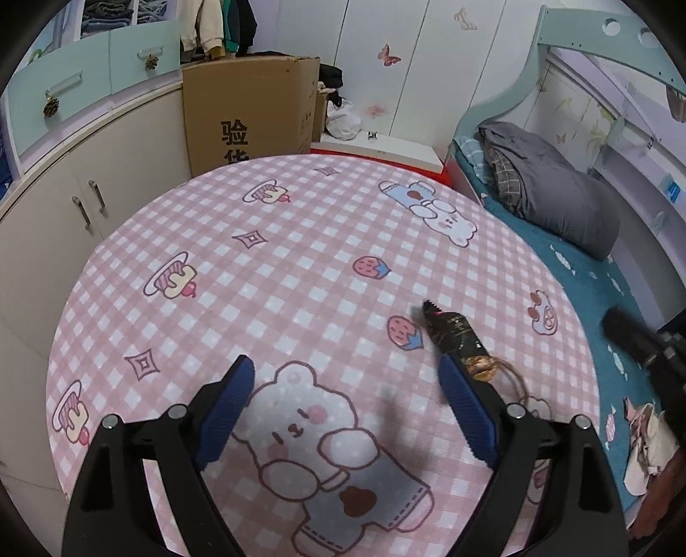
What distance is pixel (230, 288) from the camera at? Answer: 192 mm
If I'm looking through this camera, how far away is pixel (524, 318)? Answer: 220 mm
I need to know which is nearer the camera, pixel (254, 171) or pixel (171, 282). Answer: pixel (171, 282)
